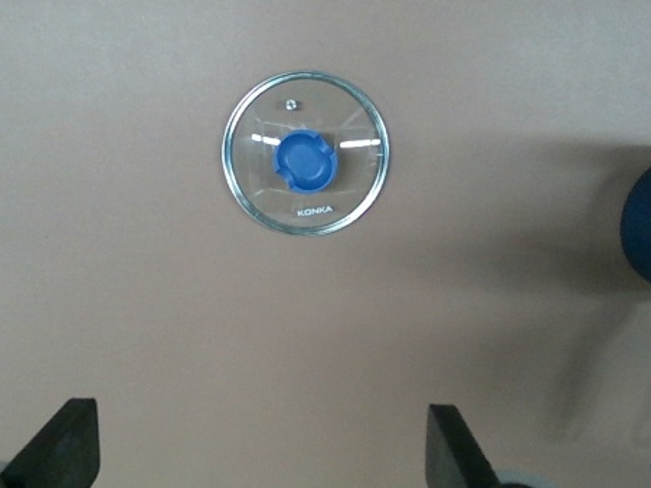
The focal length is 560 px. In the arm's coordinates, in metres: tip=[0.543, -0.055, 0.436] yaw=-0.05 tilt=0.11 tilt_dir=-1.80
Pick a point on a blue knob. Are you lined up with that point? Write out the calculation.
Blue knob: at (304, 160)
Where the gripper would land: (296, 202)
Gap right in the picture ≈ 0.010 m
Gap up in the picture ≈ 0.050 m
Picture right, in the arm's axes = (cos(yaw), sin(yaw)) = (cos(-0.05), sin(-0.05)) = (0.999, -0.050)
Picture up, in the arm's axes = (-sin(yaw), cos(yaw)) = (0.050, 0.999)
Move = gap right × picture right + gap up × picture up = 0.010 × (0.999, -0.050) + 0.050 × (0.050, 0.999) = (0.012, 0.049) m
New position = tip + move = (0.543, -0.055) + (0.012, 0.049) = (0.555, -0.006) m
Length of the move = √(0.012² + 0.049²) = 0.050 m
Lined up (within 0.02 m)? 0.050 ≥ 0.02, so no
